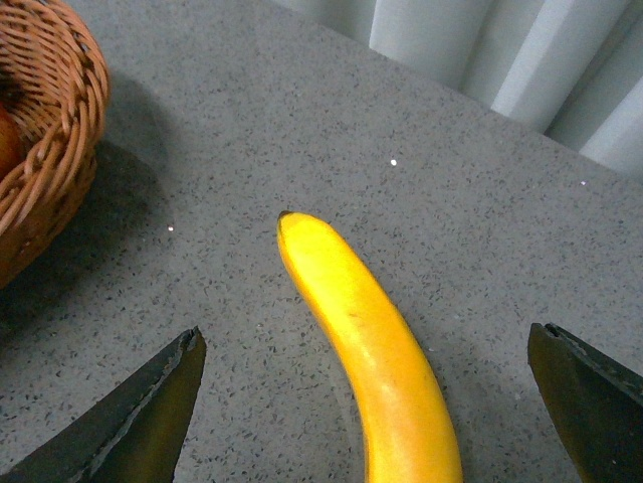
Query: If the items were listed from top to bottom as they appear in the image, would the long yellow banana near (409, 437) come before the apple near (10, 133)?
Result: no
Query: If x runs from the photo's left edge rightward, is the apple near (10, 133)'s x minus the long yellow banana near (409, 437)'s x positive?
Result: no
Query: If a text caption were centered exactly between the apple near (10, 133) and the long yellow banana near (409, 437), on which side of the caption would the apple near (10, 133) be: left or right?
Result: left
